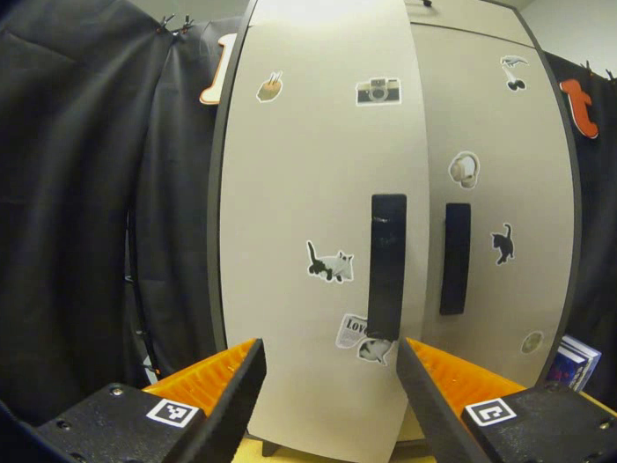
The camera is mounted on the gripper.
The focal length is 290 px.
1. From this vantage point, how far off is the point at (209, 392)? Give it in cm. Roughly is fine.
10
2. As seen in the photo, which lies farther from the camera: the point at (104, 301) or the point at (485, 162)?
point at (104, 301)
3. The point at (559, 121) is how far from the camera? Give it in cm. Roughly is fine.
25
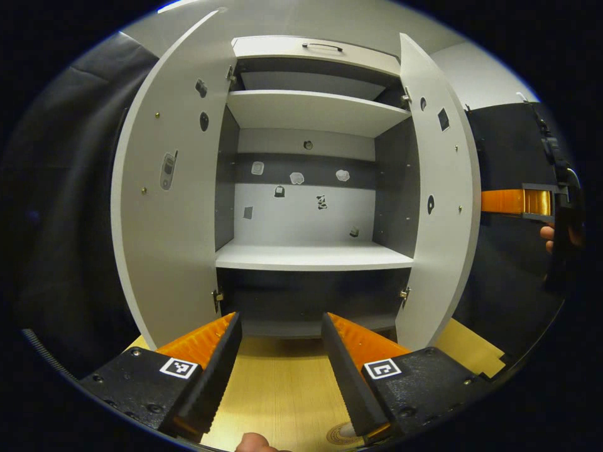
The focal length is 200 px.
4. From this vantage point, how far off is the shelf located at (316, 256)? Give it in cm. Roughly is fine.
45
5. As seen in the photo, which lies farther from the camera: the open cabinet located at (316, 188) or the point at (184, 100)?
open cabinet located at (316, 188)
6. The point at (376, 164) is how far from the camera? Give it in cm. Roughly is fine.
65
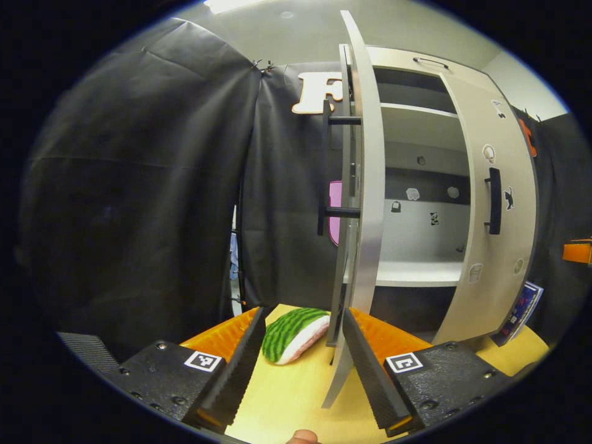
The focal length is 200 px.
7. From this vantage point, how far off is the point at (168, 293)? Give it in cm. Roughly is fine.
48
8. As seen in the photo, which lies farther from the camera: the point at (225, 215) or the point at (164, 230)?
point at (225, 215)
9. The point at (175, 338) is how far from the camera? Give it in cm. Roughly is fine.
47
